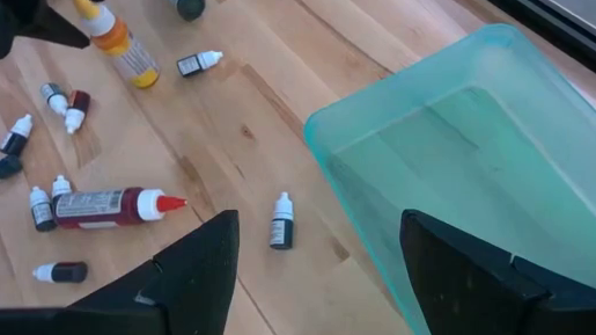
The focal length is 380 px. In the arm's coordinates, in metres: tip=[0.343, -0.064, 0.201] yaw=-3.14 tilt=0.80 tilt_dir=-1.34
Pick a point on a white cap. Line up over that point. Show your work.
White cap: at (285, 206)
Going straight down, the gripper lands at: (367, 296)
Error right in the image ≈ -0.063 m
Error up in the image ≈ 0.073 m
Image right, in the arm's axes = (cos(yaw), sin(yaw)) = (cos(-3.14), sin(-3.14)) = (-1.000, -0.002)
Image up, in the arm's axes = (-sin(yaw), cos(yaw)) = (0.002, -1.000)
Move = error right · image right + error up · image up = -0.063 · (-1.000, -0.002) + 0.073 · (0.002, -1.000) = (0.063, -0.073) m
New position = tip + move = (0.343, -0.064) + (0.063, -0.073) = (0.406, -0.137) m
Distance to move = √(0.063² + (-0.073)²) = 0.096 m
Lined up before moving (within 0.02 m)? 0.096 ≥ 0.02, so no
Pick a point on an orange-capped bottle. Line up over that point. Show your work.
Orange-capped bottle: at (112, 38)
Going straight down, the gripper lands at: (367, 296)
Error right in the image ≈ -0.215 m
Error up in the image ≈ 0.224 m
Image right, in the arm's axes = (cos(yaw), sin(yaw)) = (cos(-3.14), sin(-3.14)) = (-1.000, -0.002)
Image up, in the arm's axes = (-sin(yaw), cos(yaw)) = (0.002, -1.000)
Move = error right · image right + error up · image up = -0.215 · (-1.000, -0.002) + 0.224 · (0.002, -1.000) = (0.215, -0.224) m
New position = tip + move = (0.343, -0.064) + (0.215, -0.224) = (0.558, -0.288) m
Distance to move = √(0.215² + (-0.224)²) = 0.310 m
Lined up before moving (within 0.02 m)? 0.310 ≥ 0.02, so no
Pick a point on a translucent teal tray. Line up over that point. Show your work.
Translucent teal tray: at (470, 140)
Going straight down, the gripper lands at: (367, 296)
Error right in the image ≈ 0.100 m
Error up in the image ≈ 0.131 m
Image right, in the arm's axes = (cos(yaw), sin(yaw)) = (cos(-3.14), sin(-3.14)) = (-1.000, -0.002)
Image up, in the arm's axes = (-sin(yaw), cos(yaw)) = (0.002, -1.000)
Move = error right · image right + error up · image up = 0.100 · (-1.000, -0.002) + 0.131 · (0.002, -1.000) = (-0.100, -0.131) m
New position = tip + move = (0.343, -0.064) + (-0.100, -0.131) = (0.243, -0.195) m
Distance to move = √((-0.100)² + (-0.131)²) = 0.165 m
Lined up before moving (within 0.02 m)? 0.165 ≥ 0.02, so no
